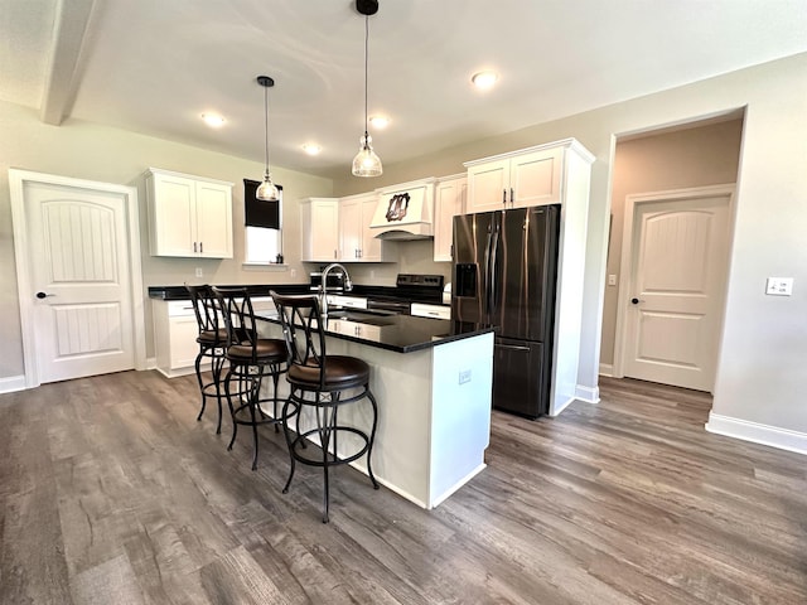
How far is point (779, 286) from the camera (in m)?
2.555
